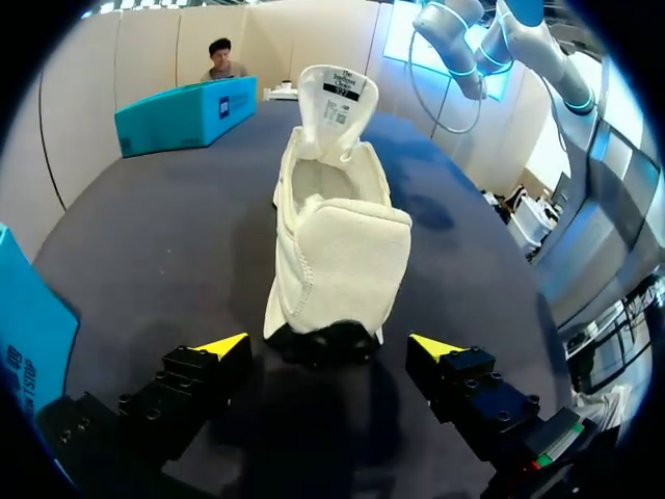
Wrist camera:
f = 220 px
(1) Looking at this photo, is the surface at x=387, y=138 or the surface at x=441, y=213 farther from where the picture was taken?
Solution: The surface at x=387, y=138
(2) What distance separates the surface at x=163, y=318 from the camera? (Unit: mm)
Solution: Approx. 145 millimeters
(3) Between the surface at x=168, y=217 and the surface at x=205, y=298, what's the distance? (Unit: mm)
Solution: Approx. 144 millimeters
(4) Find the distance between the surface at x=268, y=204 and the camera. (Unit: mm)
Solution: Approx. 265 millimeters
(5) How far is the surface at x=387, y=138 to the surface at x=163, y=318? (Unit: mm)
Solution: Approx. 642 millimeters
